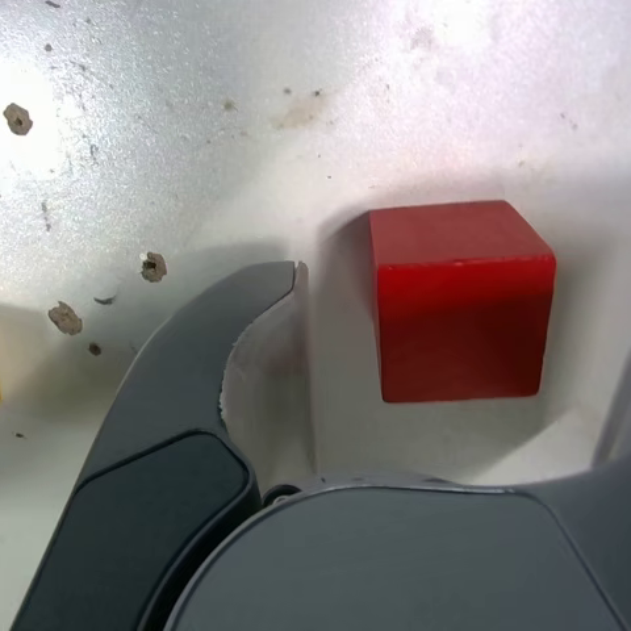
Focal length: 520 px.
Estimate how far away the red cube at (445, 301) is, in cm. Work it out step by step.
Physical span ≈ 4.0 cm
Endpoints: (374, 306), (551, 296)
Span in pixels = √((551 − 374)² + (306 − 296)²) = 177 px
Depth = focal length × physical span / span in pixels = 520 × 4.0 / 177 = 11.8 cm
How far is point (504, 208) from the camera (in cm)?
13.9
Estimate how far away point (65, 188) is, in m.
0.151
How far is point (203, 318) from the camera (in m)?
0.098
